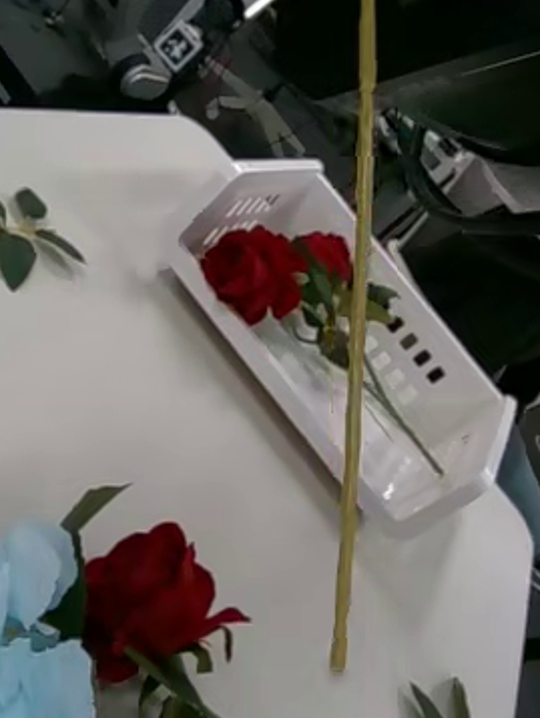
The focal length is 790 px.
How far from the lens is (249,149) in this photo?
3.566 metres

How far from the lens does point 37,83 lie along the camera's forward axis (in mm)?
2078

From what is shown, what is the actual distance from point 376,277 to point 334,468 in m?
0.287

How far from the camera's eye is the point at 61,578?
1.130 ft

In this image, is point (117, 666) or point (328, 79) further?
point (117, 666)

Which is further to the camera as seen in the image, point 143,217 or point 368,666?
point 143,217

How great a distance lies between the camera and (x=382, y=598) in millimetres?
682

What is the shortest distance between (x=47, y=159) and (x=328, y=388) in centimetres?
36.1

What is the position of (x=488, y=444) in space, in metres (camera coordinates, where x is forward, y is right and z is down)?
(0.773, 0.211, 0.082)

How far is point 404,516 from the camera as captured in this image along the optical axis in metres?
0.695

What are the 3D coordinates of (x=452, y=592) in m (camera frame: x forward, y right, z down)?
(0.781, 0.178, 0.229)

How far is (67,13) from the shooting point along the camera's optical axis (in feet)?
8.251

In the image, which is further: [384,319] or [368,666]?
[384,319]

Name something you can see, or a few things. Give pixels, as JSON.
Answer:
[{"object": "box", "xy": [282, 362]}]

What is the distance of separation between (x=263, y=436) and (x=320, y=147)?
12.348 ft

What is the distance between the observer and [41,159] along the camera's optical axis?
2.319 ft

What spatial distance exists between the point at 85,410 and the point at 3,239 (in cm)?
15.2

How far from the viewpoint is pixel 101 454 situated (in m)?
0.530
